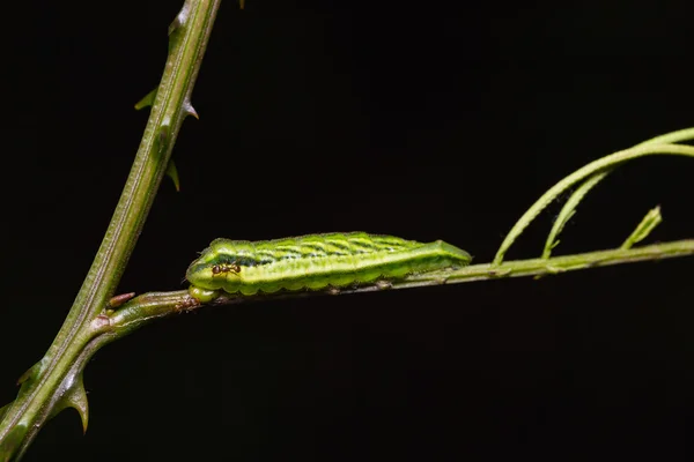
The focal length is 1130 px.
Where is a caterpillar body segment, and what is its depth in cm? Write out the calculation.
Position in the image: (316, 262)
Edge pixels: (186, 272), (466, 253)
Span in pixels = √((466 - 186)² + (272 - 253)²) = 281 px
Actual span ≈ 1.8 cm
Depth = focal length × actual span / span in pixels = 1130 × 1.8 / 281 = 7.2 cm
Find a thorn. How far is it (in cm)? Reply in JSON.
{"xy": [74, 401], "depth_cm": 6.3}
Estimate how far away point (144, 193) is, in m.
0.063
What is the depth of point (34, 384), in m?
0.062
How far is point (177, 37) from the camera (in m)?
0.063
